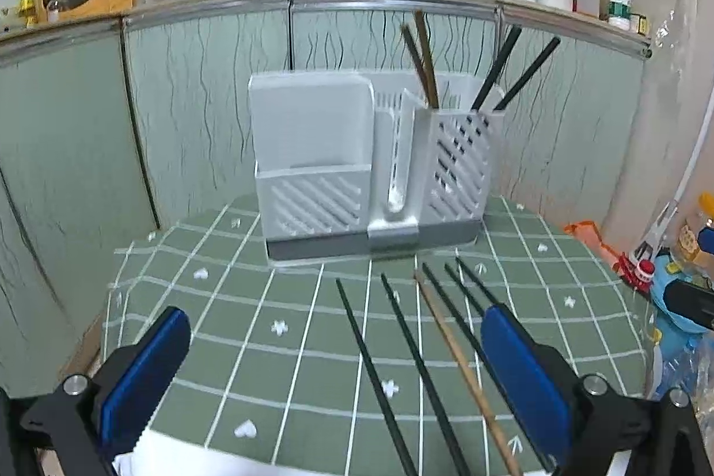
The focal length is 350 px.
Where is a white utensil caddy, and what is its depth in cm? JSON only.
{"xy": [360, 169], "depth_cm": 31.0}
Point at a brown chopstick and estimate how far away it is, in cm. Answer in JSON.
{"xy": [455, 351], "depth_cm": 26.1}
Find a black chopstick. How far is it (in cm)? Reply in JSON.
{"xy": [407, 465], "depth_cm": 18.5}
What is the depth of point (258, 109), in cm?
29.2
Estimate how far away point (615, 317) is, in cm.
27.2
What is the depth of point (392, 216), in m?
0.352
